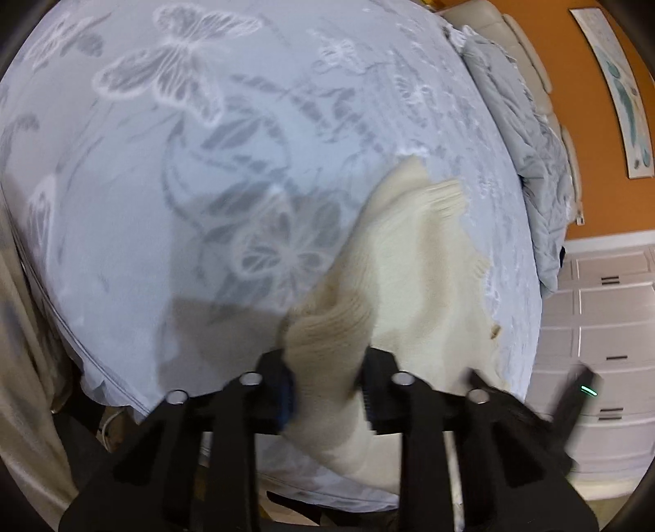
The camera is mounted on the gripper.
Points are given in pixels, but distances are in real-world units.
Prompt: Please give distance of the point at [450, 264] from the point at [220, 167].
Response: roughly 21.6 cm

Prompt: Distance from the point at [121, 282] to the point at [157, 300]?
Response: roughly 2.0 cm

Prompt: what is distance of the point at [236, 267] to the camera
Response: roughly 12.2 cm

